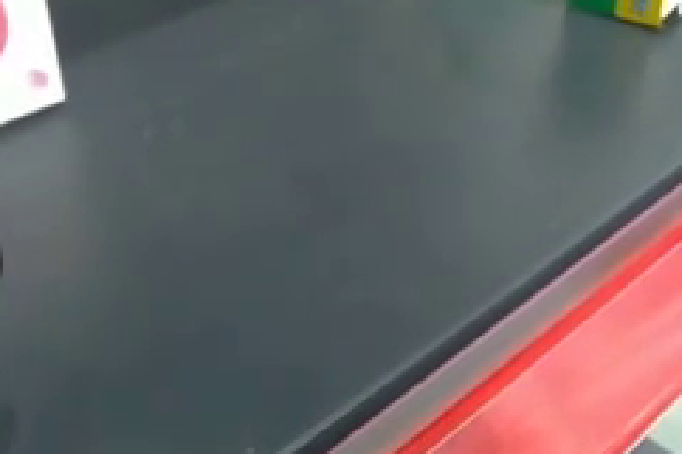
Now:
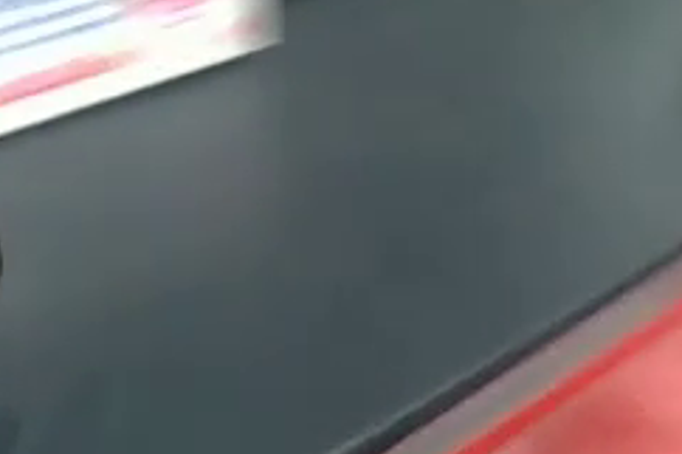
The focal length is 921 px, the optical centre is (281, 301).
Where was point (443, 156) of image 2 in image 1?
[261, 214]
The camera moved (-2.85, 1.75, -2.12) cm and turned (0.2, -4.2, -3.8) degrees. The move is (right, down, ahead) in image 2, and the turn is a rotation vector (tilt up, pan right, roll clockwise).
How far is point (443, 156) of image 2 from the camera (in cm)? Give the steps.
Same point in image 1: (261, 214)
Lens distortion: small
Corrected for the turn = (261, 214) rotated by (-0.2, 4.2, 3.8) degrees = (334, 218)
Parallax in x = 334 - 443 = -109 px
Pixels from centre = 334 - 281 = 53 px
Depth = (focal length * move right - pixels from centre * move ahead) / parallax = (921 * (-2.85) - 53 * (-2.12)) / (-109) = (-2624.85 - (-112.36)) / (-109) = -2512.49 / (-109) = 23.1 cm
